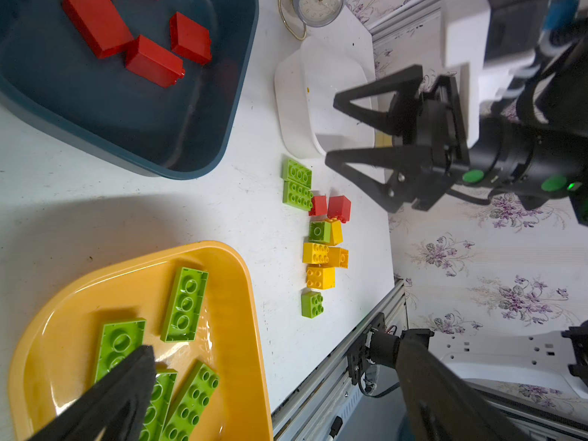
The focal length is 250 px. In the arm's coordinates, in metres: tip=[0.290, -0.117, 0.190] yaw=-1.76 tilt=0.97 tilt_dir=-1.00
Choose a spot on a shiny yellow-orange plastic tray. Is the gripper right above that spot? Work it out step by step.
Shiny yellow-orange plastic tray: pixel (123, 292)
Going straight down, the gripper lands at: (121, 297)
Error right in the image ≈ 0.000 m
Error up in the image ≈ 0.004 m
Image right, in the arm's axes = (cos(yaw), sin(yaw)) = (cos(-1.76), sin(-1.76)) = (-0.188, -0.982)
Image up, in the arm's axes = (-sin(yaw), cos(yaw)) = (0.982, -0.188)
Move = error right × image right + error up × image up = 0.000 × (-0.188, -0.982) + 0.004 × (0.982, -0.188) = (0.004, -0.001) m
Target = tip + move = (0.290, -0.117) + (0.004, -0.001) = (0.294, -0.118) m
Length of the move = √(0.004² + (-0.001)²) = 0.004 m
Lined up (within 0.02 m)? 0.004 < 0.02, so yes
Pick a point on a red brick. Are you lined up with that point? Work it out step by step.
Red brick: pixel (150, 60)
Going straight down, the gripper lands at: (121, 297)
Error right in the image ≈ -0.003 m
Error up in the image ≈ 0.189 m
Image right, in the arm's axes = (cos(yaw), sin(yaw)) = (cos(-1.76), sin(-1.76)) = (-0.188, -0.982)
Image up, in the arm's axes = (-sin(yaw), cos(yaw)) = (0.982, -0.188)
Move = error right × image right + error up × image up = -0.003 × (-0.188, -0.982) + 0.189 × (0.982, -0.188) = (0.186, -0.033) m
Target = tip + move = (0.290, -0.117) + (0.186, -0.033) = (0.476, -0.150) m
Length of the move = √(0.186² + (-0.033)²) = 0.189 m
Lined up (within 0.02 m)? 0.189 ≥ 0.02, so no
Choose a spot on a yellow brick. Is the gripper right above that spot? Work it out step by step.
Yellow brick: pixel (320, 276)
Going straight down, the gripper lands at: (121, 297)
Error right in the image ≈ 0.282 m
Error up in the image ≈ -0.002 m
Image right, in the arm's axes = (cos(yaw), sin(yaw)) = (cos(-1.76), sin(-1.76)) = (-0.188, -0.982)
Image up, in the arm's axes = (-sin(yaw), cos(yaw)) = (0.982, -0.188)
Move = error right × image right + error up × image up = 0.282 × (-0.188, -0.982) + (-0.002) × (0.982, -0.188) = (-0.055, -0.277) m
Target = tip + move = (0.290, -0.117) + (-0.055, -0.277) = (0.235, -0.394) m
Length of the move = √((-0.055)² + (-0.277)²) = 0.282 m
Lined up (within 0.02 m)? 0.282 ≥ 0.02, so no
